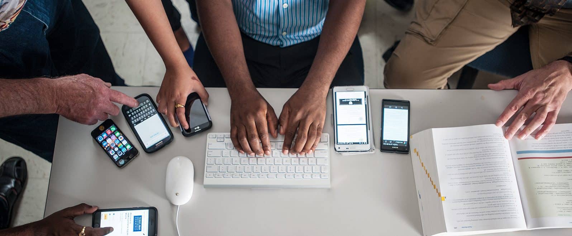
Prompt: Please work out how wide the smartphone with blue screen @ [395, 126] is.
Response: 0.063m.

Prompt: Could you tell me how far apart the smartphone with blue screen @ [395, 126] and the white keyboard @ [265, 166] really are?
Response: 0.319m.

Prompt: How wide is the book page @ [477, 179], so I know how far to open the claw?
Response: 0.163m.

